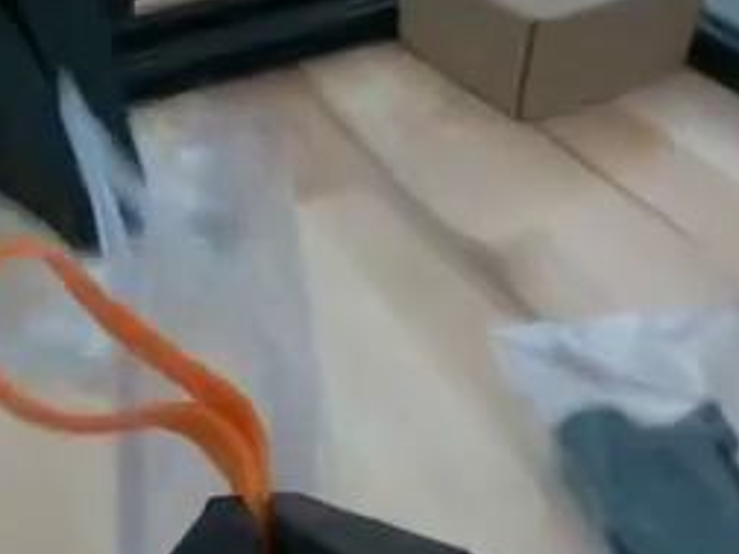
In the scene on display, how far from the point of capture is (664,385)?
35.6 cm

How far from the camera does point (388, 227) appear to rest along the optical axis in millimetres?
431

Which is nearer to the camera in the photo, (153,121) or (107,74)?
(107,74)

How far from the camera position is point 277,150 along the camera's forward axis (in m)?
0.477

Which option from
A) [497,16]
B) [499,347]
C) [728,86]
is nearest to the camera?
[499,347]

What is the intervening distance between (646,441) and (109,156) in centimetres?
24.0

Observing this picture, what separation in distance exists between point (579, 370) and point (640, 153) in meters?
0.160

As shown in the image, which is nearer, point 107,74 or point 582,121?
point 107,74

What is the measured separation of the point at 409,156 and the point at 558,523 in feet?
0.712

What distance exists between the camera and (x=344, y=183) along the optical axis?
0.457 metres

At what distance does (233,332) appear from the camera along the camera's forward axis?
1.225 feet

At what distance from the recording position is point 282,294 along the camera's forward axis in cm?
39.2

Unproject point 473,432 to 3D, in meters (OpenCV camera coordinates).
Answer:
(0.034, 0.054, 0.337)

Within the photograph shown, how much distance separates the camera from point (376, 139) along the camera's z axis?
0.487 metres

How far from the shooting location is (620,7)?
1.614 ft

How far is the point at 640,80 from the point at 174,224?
25.0 cm

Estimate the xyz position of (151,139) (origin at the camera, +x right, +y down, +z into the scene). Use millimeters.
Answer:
(-113, -71, 486)
